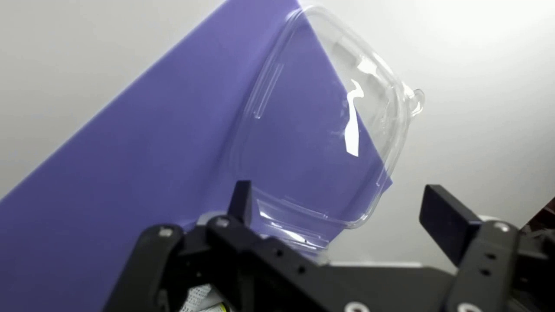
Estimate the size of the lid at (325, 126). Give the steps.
Actual size ≈ 17.9 cm
Opposite edges: (274, 227), (367, 46)
Apparent size = √((367 − 274)² + (227 − 46)²) = 203 px
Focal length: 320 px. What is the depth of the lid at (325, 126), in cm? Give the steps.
Depth = focal length × actual size ÷ apparent size = 320 × 17.9 ÷ 203 = 28.2 cm
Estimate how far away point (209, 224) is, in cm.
11.4
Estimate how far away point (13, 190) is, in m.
0.18
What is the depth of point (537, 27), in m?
0.36
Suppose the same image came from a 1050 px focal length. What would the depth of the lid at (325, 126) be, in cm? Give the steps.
Depth = focal length × actual size ÷ apparent size = 1050 × 17.9 ÷ 203 = 92.6 cm
